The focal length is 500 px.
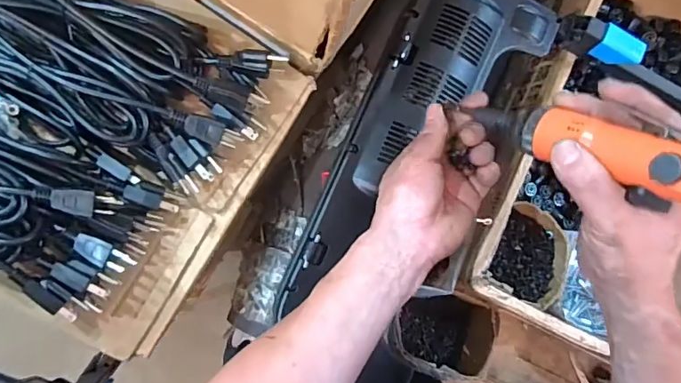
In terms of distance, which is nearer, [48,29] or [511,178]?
[48,29]

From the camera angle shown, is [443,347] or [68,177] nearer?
[68,177]

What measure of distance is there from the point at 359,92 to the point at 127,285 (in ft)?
1.057

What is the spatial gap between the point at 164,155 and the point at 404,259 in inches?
9.62

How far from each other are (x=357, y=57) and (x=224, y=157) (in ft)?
0.655

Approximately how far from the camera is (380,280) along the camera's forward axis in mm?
418

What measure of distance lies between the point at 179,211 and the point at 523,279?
1.692 ft

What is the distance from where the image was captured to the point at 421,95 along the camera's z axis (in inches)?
21.13

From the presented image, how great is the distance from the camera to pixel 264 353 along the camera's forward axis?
40.1 centimetres

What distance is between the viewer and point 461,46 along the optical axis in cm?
54.0

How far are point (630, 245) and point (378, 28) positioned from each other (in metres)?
0.370

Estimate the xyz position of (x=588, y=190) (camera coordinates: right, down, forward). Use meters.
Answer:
(0.171, -0.001, 0.344)

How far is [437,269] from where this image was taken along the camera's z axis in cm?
65.9

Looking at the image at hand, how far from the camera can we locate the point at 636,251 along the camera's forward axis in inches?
13.35

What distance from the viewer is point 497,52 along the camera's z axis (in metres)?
0.543

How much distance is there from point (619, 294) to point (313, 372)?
0.777 feet

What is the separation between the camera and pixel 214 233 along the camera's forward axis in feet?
1.649

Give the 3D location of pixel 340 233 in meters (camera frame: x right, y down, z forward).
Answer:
(0.001, 0.044, 0.525)

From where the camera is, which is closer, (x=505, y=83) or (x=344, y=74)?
(x=344, y=74)

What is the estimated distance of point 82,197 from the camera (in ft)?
1.426

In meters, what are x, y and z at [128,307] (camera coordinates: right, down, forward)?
(-0.209, 0.115, 0.491)

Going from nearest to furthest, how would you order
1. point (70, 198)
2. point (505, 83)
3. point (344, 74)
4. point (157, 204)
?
point (70, 198), point (157, 204), point (344, 74), point (505, 83)

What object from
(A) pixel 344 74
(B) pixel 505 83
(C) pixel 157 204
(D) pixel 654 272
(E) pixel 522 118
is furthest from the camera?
(B) pixel 505 83
